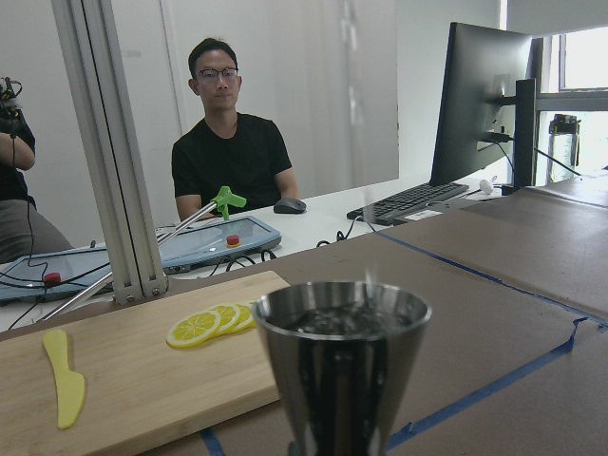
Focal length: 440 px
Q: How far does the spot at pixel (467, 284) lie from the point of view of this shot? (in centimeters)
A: Looks like 56.5 cm.
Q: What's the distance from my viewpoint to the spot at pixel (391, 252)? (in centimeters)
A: 69.1 cm or so.
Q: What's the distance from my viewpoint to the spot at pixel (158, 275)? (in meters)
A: 0.593 m or so.
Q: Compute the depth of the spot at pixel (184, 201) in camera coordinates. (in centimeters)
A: Around 165.6 cm.
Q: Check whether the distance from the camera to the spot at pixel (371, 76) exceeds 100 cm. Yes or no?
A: yes
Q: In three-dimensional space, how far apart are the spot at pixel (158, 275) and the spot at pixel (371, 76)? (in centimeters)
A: About 206.9 cm.
